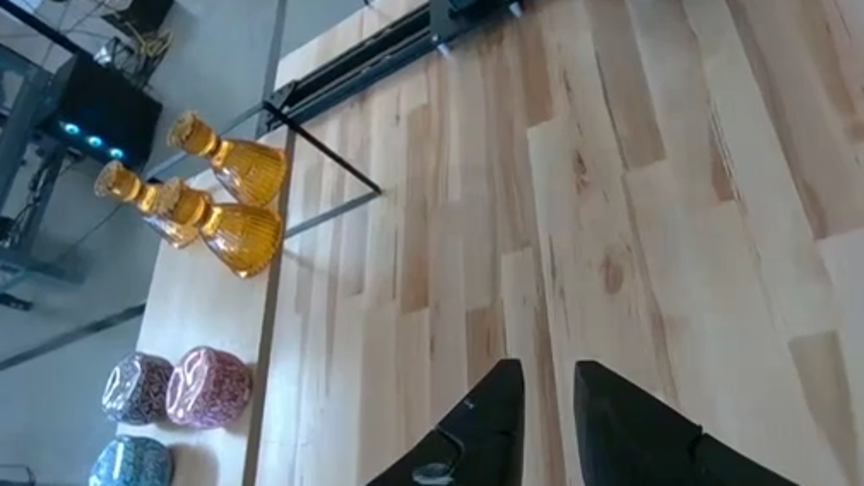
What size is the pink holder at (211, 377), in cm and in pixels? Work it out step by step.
Physical span: about 6.2 cm
Edges: (168, 388), (250, 388)
Span in the image = 250 - 168 = 82 px
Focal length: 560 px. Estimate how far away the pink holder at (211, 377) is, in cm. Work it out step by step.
Depth = focal length * physical span / span in the image = 560 * 6.2 / 82 = 42.3 cm
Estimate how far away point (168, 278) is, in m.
0.576
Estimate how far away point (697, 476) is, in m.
0.063
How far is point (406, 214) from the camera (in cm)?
65.1
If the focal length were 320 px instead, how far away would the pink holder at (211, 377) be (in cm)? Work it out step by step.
Depth = focal length * physical span / span in the image = 320 * 6.2 / 82 = 24.2 cm
